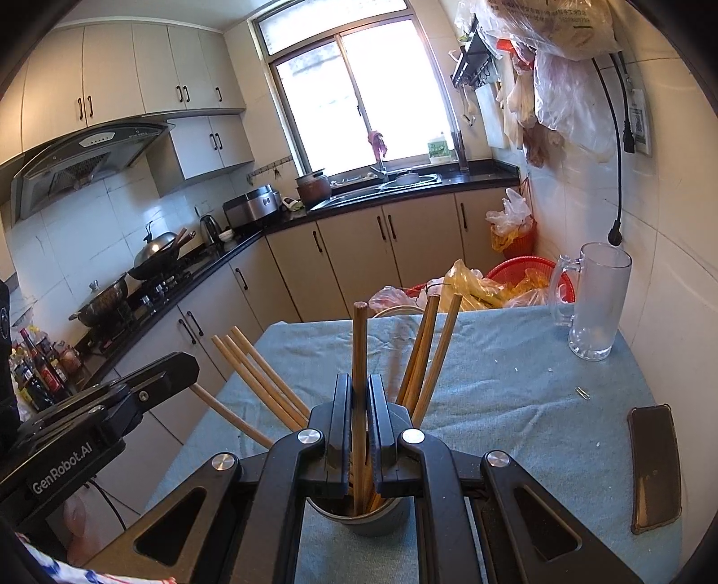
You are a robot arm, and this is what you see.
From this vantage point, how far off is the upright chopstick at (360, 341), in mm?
Looks like 110 millimeters.
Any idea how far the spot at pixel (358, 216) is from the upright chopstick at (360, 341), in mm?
My estimate is 1341 millimeters.
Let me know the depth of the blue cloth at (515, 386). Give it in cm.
Maybe 30.8 centimeters.
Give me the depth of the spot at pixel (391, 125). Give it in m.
Estimated at 1.554 meters.
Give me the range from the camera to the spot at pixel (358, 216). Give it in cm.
Somewhere near 135.6 centimeters.
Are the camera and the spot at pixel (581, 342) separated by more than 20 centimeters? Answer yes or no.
yes
